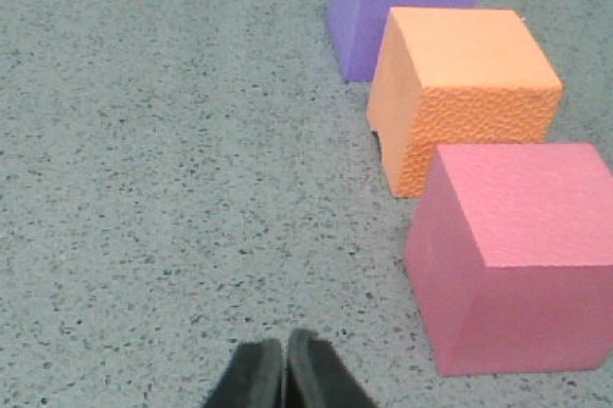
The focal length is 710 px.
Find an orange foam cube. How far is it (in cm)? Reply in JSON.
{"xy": [465, 75], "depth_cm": 28.1}
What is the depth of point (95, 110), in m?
0.34
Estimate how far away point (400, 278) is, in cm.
28.1
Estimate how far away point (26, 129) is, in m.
0.33
